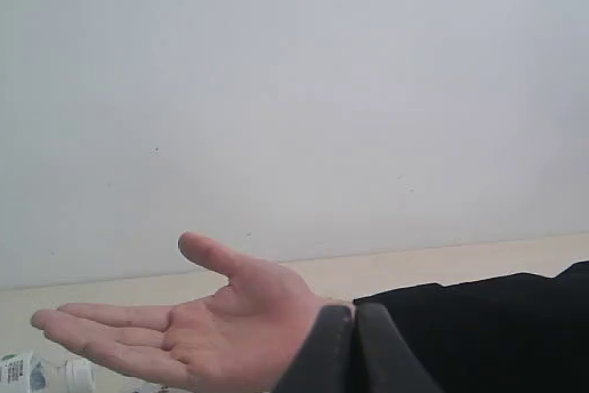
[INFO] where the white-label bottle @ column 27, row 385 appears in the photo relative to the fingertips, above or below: below
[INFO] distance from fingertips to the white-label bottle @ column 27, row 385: 421 mm
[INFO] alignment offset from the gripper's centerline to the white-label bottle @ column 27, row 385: left 245 mm, then down 223 mm
